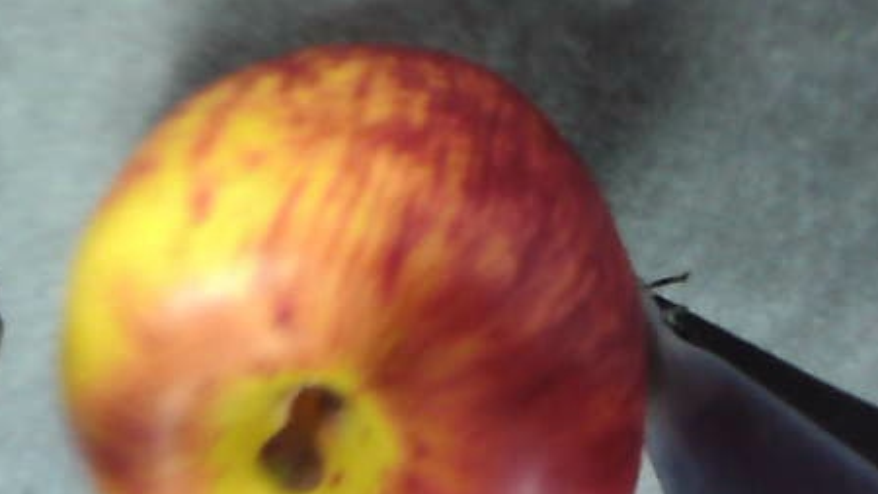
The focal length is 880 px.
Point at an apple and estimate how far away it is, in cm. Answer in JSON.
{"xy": [399, 196], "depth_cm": 9.5}
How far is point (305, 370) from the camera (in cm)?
9.5
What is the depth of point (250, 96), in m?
0.108
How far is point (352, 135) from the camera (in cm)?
10.0
